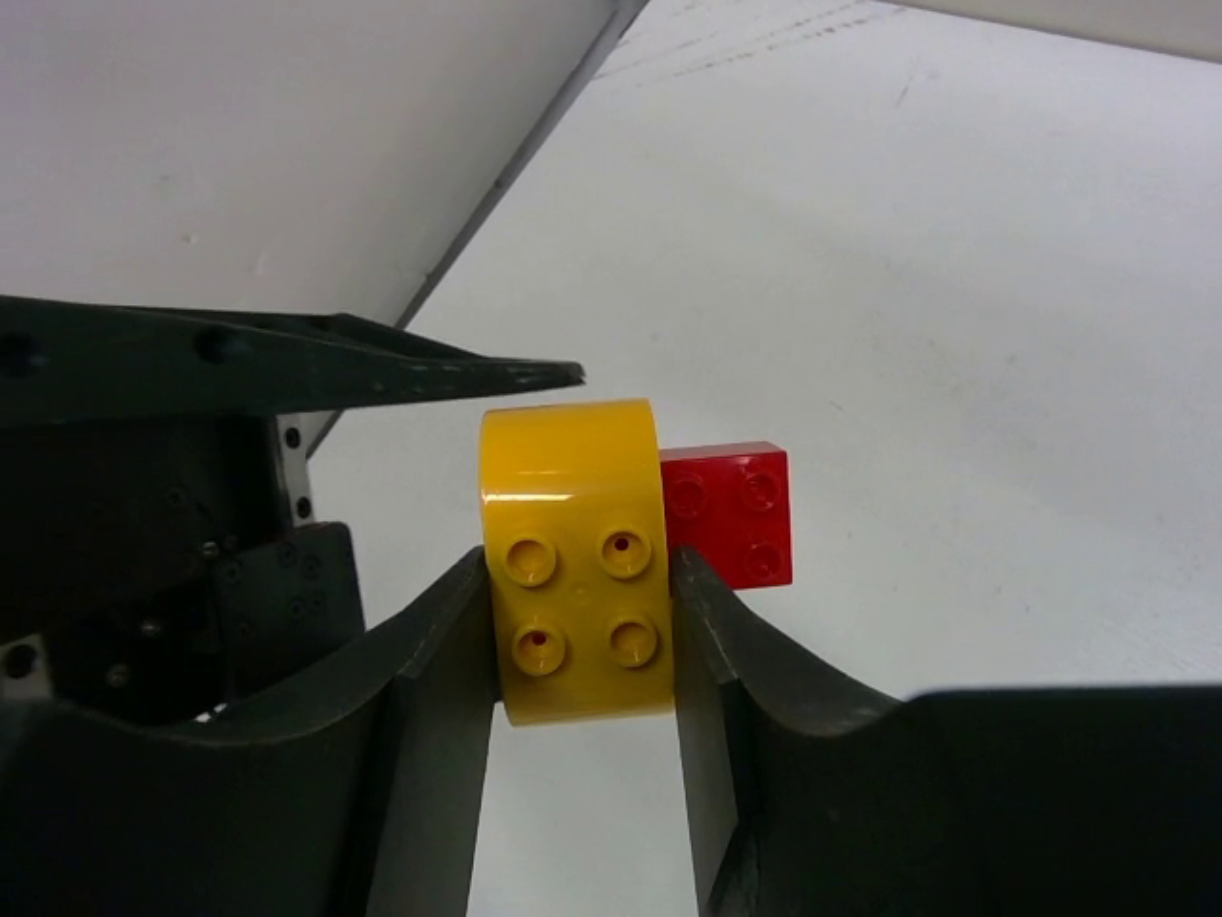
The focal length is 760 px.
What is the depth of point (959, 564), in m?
0.392
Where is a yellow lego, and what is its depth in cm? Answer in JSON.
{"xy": [569, 472], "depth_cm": 13.2}
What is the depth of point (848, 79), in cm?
52.7
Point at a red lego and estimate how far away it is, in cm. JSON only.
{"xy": [728, 491], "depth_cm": 15.2}
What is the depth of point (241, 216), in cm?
63.8
